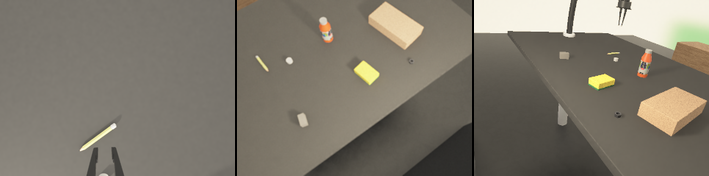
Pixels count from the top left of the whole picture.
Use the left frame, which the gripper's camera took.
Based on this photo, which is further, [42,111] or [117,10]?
[42,111]

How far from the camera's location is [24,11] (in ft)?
0.81

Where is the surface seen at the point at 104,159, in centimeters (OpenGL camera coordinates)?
(-3.1, -16.9, -38.3)

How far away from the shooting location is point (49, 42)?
0.27 meters

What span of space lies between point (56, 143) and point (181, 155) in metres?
0.29

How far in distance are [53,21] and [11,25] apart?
0.07 meters

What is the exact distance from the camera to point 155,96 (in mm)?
325

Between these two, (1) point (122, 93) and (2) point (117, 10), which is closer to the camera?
(2) point (117, 10)

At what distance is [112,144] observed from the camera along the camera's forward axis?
1.203 feet

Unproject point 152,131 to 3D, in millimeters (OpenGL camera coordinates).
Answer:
(75, -94, -359)

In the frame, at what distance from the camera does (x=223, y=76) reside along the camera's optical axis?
1.043 ft

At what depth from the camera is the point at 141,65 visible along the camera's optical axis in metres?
0.30

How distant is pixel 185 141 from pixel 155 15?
27.5cm

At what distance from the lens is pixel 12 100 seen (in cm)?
30.5

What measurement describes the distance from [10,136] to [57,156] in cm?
11.2

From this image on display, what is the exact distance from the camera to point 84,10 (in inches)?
10.00

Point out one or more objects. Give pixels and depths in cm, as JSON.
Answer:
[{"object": "pencil", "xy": [99, 137], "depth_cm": 34.4}]
